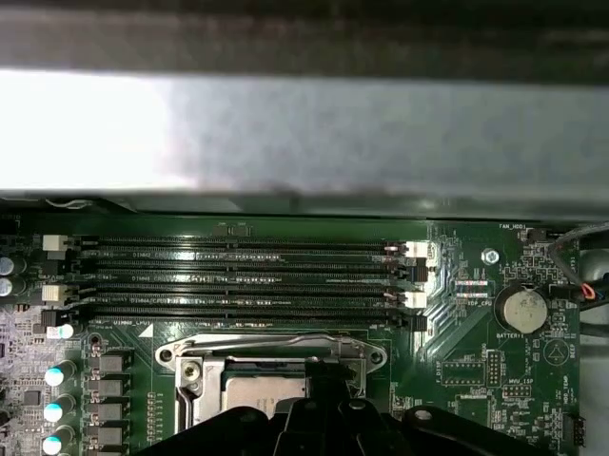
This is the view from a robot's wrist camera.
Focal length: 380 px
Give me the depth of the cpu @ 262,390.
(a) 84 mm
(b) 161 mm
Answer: b
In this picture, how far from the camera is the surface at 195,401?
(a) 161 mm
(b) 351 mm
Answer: a
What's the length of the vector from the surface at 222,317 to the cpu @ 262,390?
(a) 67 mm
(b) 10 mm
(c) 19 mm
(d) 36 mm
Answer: d
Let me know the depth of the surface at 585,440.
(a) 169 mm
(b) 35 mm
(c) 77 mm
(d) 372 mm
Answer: a
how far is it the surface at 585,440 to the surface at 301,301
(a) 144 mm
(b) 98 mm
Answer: a
